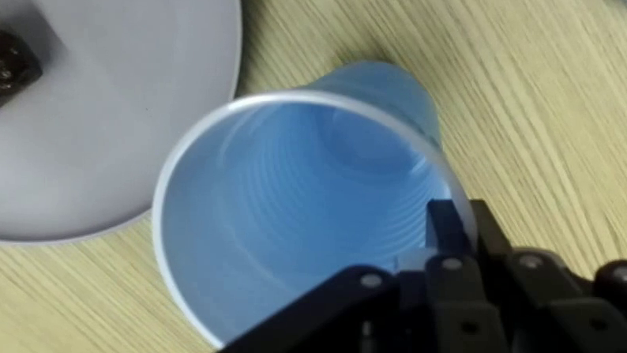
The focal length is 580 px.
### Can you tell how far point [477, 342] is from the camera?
Approximately 9 centimetres.

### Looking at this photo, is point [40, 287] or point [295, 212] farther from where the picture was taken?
Point [40, 287].

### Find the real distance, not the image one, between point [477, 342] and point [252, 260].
Approximately 12 centimetres.

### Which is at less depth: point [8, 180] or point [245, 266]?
Point [245, 266].

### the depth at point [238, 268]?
Approximately 20 centimetres.

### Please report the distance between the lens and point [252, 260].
Approximately 20 centimetres.

